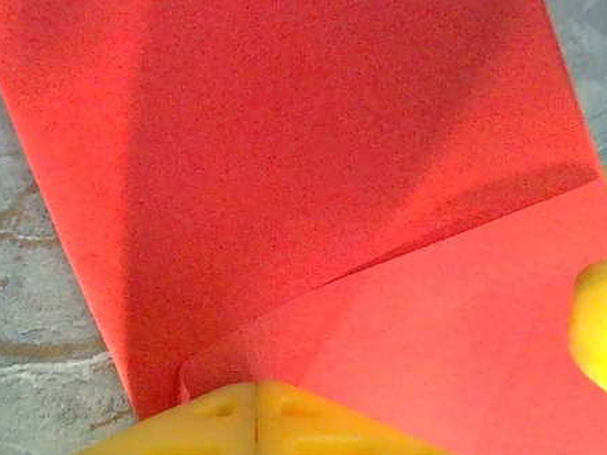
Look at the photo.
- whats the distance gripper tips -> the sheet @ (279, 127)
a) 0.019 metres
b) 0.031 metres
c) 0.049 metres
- c
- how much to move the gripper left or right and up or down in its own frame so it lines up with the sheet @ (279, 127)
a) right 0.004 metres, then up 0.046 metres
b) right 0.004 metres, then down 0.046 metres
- a
